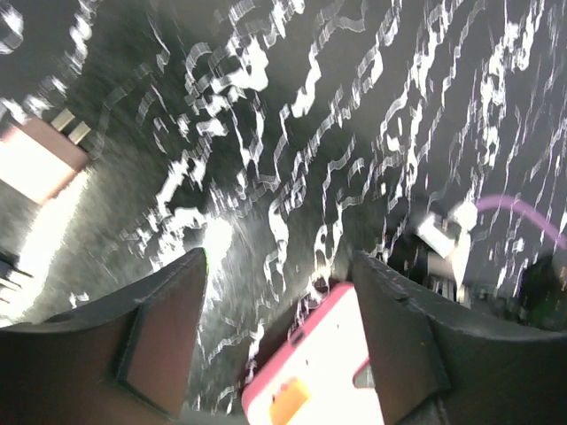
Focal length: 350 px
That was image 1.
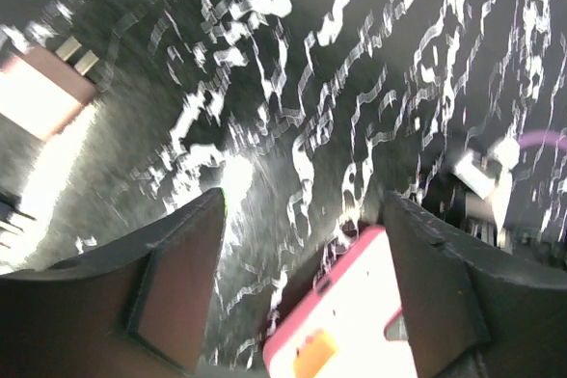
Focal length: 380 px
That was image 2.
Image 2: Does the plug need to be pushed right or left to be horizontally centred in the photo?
right
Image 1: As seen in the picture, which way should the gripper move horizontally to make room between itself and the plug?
right
